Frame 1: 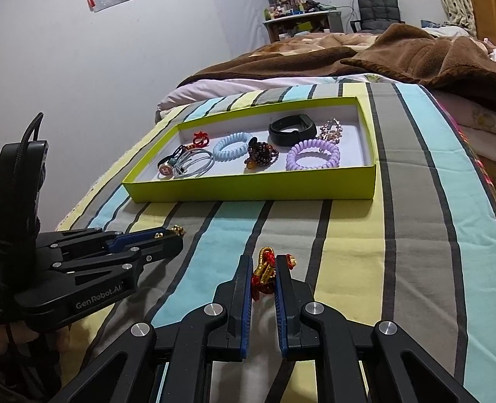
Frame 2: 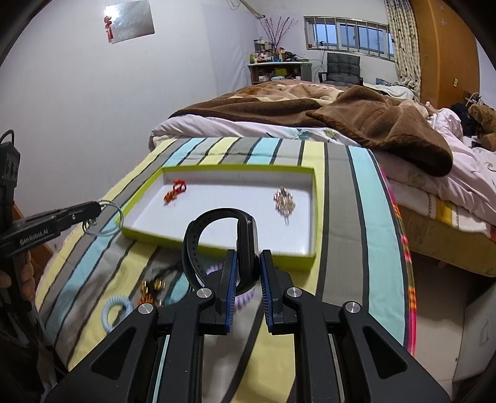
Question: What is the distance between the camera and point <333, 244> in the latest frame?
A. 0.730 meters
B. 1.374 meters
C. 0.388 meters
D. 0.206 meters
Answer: D. 0.206 meters

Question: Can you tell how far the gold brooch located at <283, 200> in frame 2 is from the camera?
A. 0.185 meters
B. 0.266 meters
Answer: B. 0.266 meters

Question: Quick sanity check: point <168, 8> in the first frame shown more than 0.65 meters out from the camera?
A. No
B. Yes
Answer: B. Yes

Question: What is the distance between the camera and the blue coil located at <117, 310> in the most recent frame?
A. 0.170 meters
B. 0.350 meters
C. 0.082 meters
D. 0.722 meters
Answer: A. 0.170 meters

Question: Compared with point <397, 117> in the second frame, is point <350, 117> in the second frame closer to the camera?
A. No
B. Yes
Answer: A. No

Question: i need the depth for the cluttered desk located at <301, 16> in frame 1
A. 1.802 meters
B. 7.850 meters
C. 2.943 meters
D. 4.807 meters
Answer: A. 1.802 meters

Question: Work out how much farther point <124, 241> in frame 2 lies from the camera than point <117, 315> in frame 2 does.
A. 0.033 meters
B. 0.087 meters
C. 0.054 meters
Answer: B. 0.087 meters

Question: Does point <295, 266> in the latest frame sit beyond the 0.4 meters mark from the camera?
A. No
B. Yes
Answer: A. No

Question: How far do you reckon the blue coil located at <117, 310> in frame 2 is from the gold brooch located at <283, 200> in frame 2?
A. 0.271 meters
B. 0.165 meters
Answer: A. 0.271 meters

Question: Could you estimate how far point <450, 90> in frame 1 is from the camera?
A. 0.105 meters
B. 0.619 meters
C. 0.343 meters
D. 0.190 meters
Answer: C. 0.343 meters

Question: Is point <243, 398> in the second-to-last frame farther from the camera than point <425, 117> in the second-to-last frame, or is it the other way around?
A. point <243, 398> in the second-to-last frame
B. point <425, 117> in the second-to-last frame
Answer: B. point <425, 117> in the second-to-last frame

